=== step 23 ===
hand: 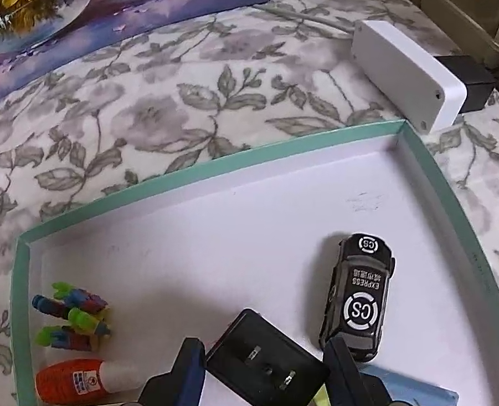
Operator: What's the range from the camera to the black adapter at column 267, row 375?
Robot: ~4.1 inches
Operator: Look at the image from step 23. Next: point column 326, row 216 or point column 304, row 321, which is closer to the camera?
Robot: point column 304, row 321
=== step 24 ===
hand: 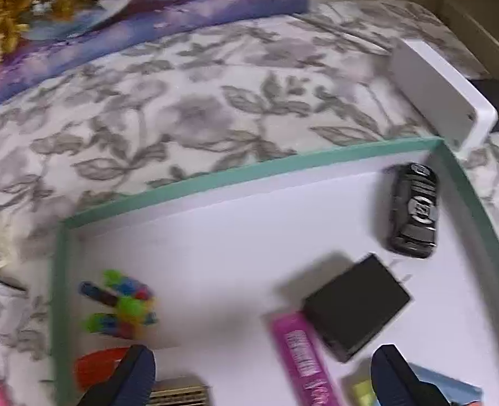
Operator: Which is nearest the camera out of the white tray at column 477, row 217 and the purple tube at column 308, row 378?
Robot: the purple tube
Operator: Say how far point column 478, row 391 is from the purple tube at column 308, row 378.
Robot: ~4.1 inches
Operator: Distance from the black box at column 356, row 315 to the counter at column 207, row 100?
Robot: ~9.1 inches
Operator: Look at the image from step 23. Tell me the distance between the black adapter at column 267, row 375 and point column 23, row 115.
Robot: ~15.4 inches
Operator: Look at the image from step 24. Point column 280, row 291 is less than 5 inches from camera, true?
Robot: no
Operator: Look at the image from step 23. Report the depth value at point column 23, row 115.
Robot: ~13.0 inches
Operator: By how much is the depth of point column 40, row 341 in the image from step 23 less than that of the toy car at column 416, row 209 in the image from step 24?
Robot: 1.5 inches
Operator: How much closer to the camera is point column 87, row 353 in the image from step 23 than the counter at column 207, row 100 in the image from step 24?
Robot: 4.9 inches
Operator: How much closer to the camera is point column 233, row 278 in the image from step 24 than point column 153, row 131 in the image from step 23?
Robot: 2.5 inches
